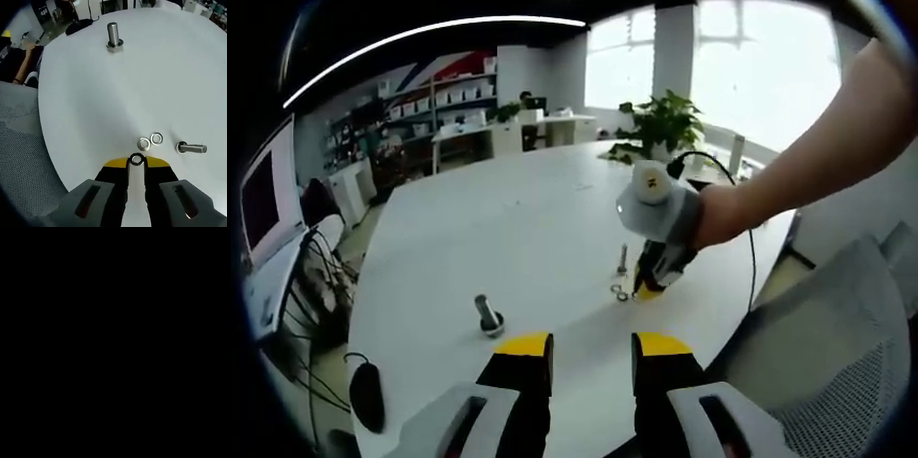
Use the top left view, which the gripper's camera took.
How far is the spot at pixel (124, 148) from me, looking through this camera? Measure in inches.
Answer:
5.4 inches
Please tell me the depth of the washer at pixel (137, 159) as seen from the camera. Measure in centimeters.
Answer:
12.3 centimeters
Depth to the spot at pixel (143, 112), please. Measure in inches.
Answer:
5.7 inches
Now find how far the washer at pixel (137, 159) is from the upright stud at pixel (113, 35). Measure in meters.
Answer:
0.218 meters
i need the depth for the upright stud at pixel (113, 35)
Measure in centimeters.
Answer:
15.2 centimeters
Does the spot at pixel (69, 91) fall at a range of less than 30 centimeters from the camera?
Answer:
Yes
